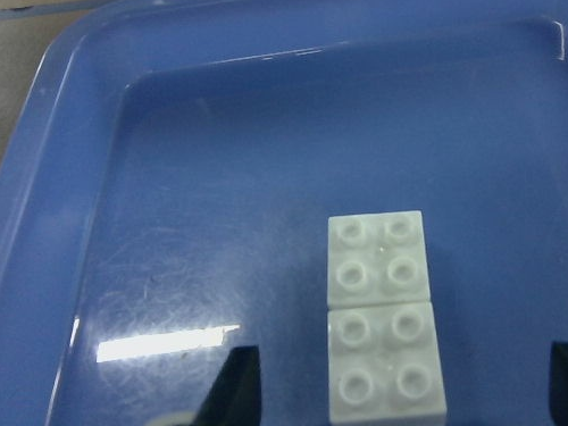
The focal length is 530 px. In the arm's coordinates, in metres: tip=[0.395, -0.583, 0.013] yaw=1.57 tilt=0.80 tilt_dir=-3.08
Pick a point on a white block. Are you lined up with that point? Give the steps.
White block: at (385, 373)
Going straight down, the gripper lands at: (402, 361)
Offset right in the image ~ -0.005 m
Offset up in the image ~ -0.007 m
Image right, in the arm's axes = (cos(yaw), sin(yaw)) = (cos(1.57), sin(1.57)) = (0.001, 1.000)
Image up, in the arm's axes = (-sin(yaw), cos(yaw)) = (-1.000, 0.001)
Move = offset right * image right + offset up * image up = -0.005 * (0.001, 1.000) + (-0.007) * (-1.000, 0.001) = (0.007, -0.005) m
New position = tip + move = (0.395, -0.583) + (0.007, -0.005) = (0.402, -0.588) m
Length of the move = sqrt(0.007**2 + (-0.005)**2) = 0.009 m
Lined up (within 0.02 m)? 0.009 < 0.02, so yes
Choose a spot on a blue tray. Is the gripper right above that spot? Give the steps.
Blue tray: at (509, 91)
Going straight down, the gripper lands at: (402, 361)
Offset right in the image ~ 0.054 m
Offset up in the image ~ 0.119 m
Image right, in the arm's axes = (cos(yaw), sin(yaw)) = (cos(1.57), sin(1.57)) = (0.001, 1.000)
Image up, in the arm's axes = (-sin(yaw), cos(yaw)) = (-1.000, 0.001)
Move = offset right * image right + offset up * image up = 0.054 * (0.001, 1.000) + 0.119 * (-1.000, 0.001) = (-0.119, 0.054) m
New position = tip + move = (0.395, -0.583) + (-0.119, 0.054) = (0.276, -0.529) m
Length of the move = sqrt((-0.119)**2 + 0.054**2) = 0.131 m
Lined up (within 0.02 m)? 0.131 >= 0.02, so no
